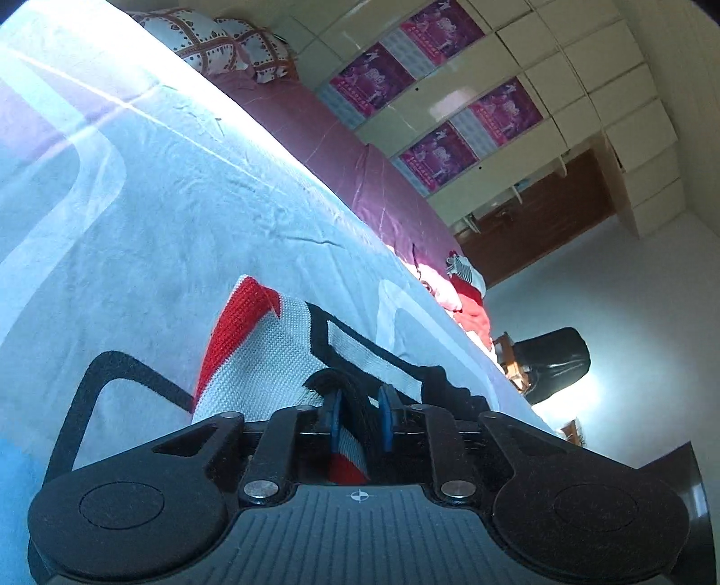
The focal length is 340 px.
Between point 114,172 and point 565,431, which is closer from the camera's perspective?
point 114,172

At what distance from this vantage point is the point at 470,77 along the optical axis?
1771mm

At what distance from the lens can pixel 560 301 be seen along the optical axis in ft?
9.45

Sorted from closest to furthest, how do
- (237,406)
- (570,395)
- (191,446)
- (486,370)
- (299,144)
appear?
(191,446)
(237,406)
(486,370)
(299,144)
(570,395)

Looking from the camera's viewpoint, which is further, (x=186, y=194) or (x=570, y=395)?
(x=570, y=395)

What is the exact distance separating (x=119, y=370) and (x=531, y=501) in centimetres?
12.7

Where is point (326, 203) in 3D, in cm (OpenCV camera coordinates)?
(-3.1, -9.8, 29.3)

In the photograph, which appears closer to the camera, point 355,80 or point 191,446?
point 191,446

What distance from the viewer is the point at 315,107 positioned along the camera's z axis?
1429mm

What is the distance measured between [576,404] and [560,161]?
1980mm

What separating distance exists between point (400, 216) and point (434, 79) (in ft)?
4.40

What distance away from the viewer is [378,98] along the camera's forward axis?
194.2 cm

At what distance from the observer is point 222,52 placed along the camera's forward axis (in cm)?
64.3

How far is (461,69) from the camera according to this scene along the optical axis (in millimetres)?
1739

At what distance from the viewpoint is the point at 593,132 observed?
1853 millimetres

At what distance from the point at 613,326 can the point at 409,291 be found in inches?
114.17

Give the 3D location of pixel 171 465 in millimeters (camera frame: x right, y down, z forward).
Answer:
(-42, 34, 61)

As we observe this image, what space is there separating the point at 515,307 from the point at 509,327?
0.796 ft

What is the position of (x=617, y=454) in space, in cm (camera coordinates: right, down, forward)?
(185.6, 102.8, 175.5)

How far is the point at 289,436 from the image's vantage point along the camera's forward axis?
80 millimetres

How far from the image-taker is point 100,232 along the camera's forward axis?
10.8cm

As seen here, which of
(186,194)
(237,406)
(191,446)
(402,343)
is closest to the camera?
(191,446)

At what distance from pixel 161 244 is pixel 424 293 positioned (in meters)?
0.29
